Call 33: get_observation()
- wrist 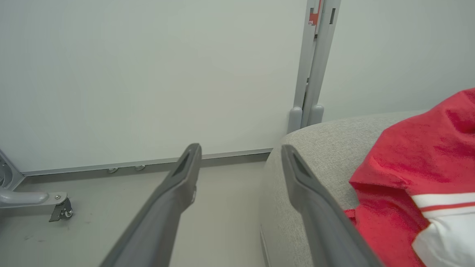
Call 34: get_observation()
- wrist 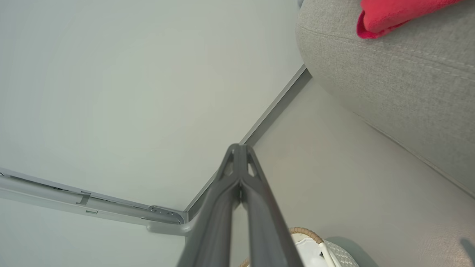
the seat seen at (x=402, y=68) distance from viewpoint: 18.2 cm
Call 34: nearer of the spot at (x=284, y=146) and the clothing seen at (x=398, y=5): The clothing seen at (x=398, y=5)
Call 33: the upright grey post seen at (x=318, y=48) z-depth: 53.1 cm
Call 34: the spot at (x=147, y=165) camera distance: 75.3 cm
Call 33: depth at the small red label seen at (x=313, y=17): 48.8 cm
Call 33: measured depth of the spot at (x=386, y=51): 54.7 cm
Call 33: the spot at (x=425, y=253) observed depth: 14.0 cm
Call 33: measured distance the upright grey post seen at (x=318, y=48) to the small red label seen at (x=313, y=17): 7.7 cm
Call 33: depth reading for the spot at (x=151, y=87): 53.6 cm
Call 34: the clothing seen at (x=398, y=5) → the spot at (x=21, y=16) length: 70.3 cm
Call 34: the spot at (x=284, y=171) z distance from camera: 66.4 cm
